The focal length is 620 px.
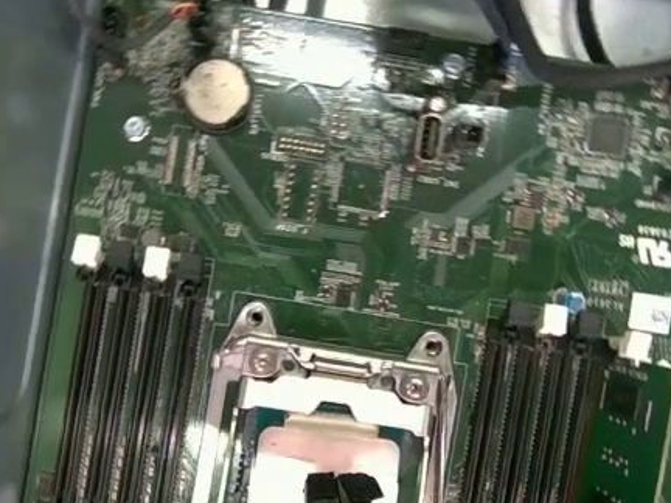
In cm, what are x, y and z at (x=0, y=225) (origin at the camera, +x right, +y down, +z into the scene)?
(-8.6, -0.7, 15.3)

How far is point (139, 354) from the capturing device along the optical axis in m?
0.185

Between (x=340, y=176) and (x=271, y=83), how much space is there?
0.036 metres

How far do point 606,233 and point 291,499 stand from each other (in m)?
0.127

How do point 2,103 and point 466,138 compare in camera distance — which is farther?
point 466,138

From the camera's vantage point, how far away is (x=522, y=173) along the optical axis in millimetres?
197

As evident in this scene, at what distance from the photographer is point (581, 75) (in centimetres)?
18.9

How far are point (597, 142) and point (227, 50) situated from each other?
0.120 m

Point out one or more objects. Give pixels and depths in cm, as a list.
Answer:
- coin battery [221,87]: 18.6 cm
- green memory module [623,477]: 17.2 cm
- cpu cover [336,365]: 18.6 cm

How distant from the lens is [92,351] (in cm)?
18.4

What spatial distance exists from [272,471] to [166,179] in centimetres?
9.5

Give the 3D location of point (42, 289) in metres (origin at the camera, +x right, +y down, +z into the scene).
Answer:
(-0.088, 0.011, 0.181)

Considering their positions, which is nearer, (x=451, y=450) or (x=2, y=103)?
(x=2, y=103)

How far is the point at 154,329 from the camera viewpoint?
186 mm

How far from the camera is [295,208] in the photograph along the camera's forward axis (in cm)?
19.2

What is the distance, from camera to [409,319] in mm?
193

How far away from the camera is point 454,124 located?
7.71 inches
